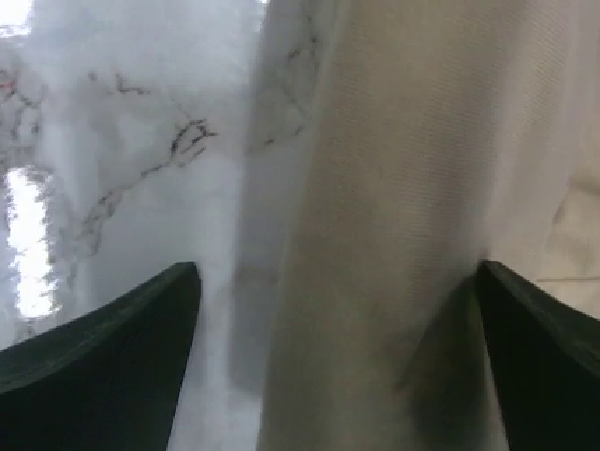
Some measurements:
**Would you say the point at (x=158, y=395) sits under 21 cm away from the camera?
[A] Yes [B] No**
A

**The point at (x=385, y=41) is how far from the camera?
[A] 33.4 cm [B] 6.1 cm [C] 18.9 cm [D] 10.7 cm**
D

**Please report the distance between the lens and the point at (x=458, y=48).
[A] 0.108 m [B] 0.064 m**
A

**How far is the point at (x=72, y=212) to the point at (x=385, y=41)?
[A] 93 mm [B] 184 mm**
A

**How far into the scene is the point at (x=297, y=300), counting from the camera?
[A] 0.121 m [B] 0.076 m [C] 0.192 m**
A

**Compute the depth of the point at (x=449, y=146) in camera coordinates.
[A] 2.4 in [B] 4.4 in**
B

